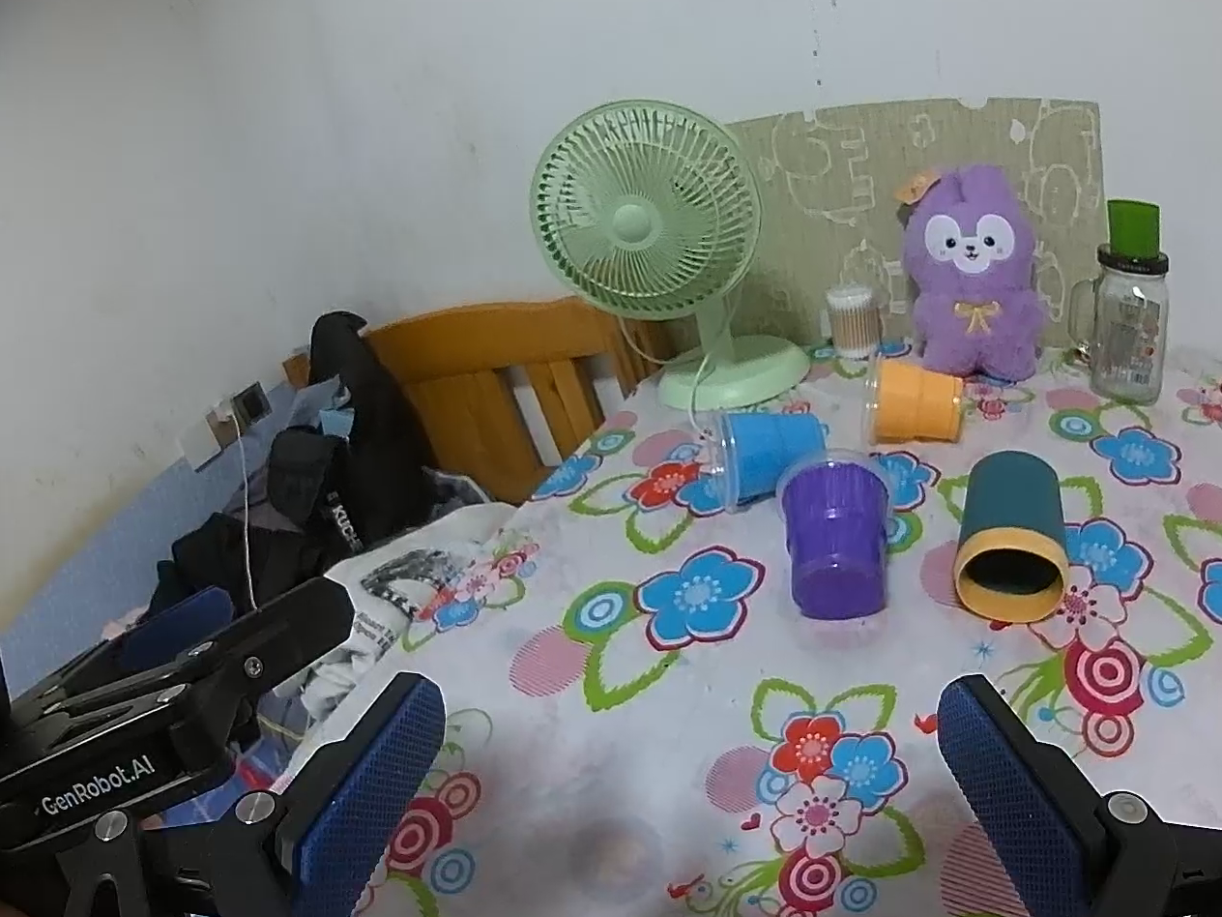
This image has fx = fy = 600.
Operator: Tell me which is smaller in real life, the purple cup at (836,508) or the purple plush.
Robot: purple cup
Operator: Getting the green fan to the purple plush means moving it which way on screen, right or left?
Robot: right
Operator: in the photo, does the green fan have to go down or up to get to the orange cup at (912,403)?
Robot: down
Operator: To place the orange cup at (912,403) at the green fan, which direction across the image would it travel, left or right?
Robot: left
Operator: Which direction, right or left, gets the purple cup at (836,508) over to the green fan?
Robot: left
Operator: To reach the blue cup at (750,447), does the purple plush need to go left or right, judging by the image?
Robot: left
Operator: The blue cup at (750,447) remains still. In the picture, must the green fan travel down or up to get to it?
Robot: down
